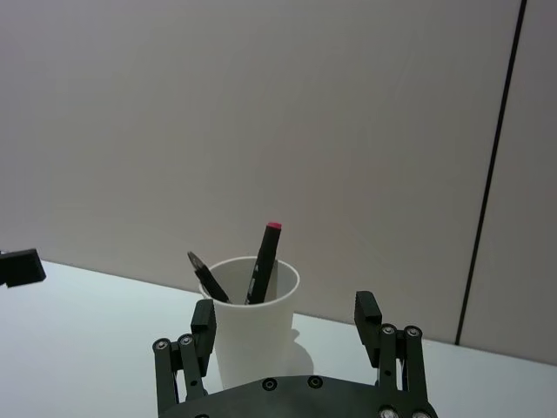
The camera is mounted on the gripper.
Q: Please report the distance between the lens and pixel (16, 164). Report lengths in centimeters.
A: 52.9
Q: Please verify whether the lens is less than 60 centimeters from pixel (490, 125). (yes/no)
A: Yes.
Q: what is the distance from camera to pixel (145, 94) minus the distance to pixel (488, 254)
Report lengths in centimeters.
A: 7.4
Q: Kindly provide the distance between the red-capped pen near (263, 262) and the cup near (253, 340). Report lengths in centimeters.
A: 7.2
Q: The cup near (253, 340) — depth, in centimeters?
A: 27.3
